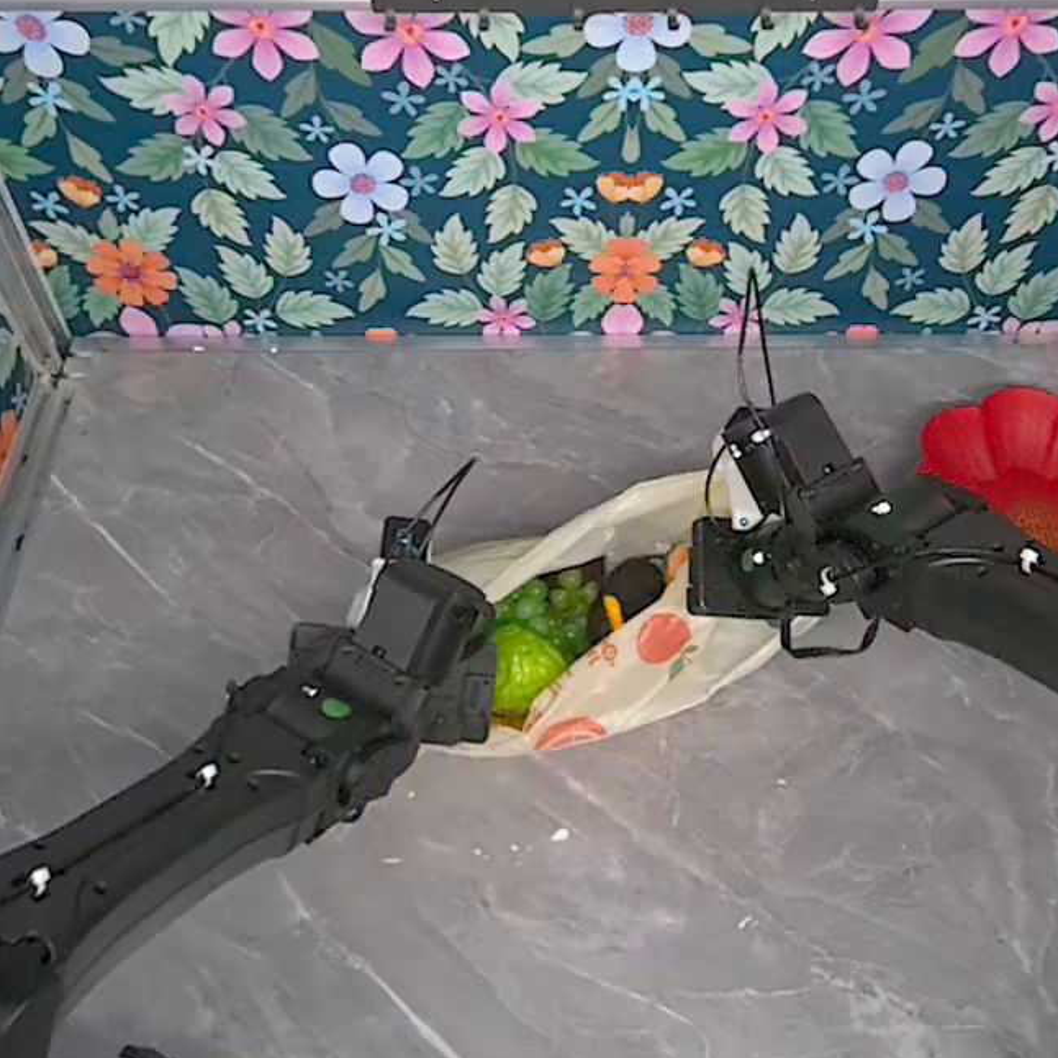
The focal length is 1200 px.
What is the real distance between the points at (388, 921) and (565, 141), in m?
0.672
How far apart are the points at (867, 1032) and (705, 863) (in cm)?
15.6
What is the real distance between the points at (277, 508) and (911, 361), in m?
0.650
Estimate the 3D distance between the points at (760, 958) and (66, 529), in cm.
70.9
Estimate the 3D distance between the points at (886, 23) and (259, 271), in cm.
63.3
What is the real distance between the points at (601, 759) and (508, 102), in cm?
56.8
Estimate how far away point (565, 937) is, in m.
0.865
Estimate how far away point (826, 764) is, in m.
0.946
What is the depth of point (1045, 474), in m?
1.125
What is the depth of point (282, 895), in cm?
88.3
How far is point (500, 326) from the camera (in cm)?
125.8
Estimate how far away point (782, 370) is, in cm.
122.2
